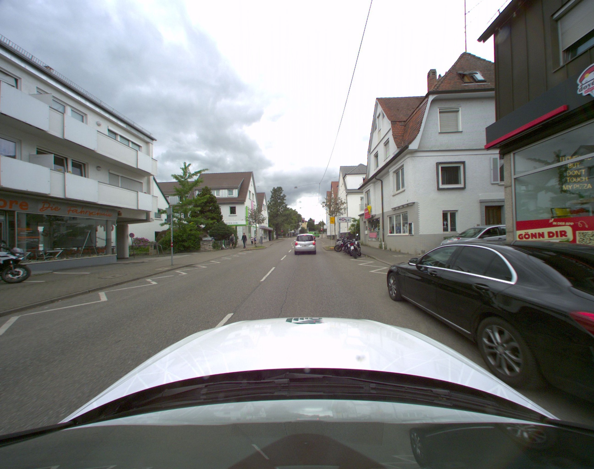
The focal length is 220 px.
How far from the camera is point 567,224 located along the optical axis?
216 inches

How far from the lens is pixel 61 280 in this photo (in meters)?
7.93

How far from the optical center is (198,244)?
2243cm

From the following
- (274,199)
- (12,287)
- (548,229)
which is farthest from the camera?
(274,199)

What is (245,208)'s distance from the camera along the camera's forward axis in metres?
35.0

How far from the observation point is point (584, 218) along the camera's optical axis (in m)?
5.16

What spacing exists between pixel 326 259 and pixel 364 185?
11.6 metres

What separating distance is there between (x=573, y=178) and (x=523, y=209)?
1620 millimetres

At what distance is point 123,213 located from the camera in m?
14.9

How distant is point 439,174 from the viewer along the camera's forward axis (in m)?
12.8

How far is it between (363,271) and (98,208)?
15210 mm

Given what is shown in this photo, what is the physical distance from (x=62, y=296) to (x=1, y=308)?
1.18 metres

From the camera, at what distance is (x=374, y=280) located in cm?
736

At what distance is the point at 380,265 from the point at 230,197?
1162 inches

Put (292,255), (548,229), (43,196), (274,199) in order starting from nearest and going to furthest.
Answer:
(548,229)
(43,196)
(292,255)
(274,199)

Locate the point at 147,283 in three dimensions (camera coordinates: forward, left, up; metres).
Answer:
(7.79, 5.37, -1.75)

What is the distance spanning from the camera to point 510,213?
6.96 meters

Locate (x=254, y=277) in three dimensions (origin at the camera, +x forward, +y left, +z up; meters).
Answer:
(8.19, 1.72, -1.60)

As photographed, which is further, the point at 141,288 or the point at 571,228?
the point at 141,288

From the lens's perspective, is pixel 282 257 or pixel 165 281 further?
pixel 282 257

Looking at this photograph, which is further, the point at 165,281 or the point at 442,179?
the point at 442,179

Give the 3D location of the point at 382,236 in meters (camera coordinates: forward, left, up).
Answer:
(18.36, -6.74, -0.25)

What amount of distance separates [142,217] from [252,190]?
24.2 m
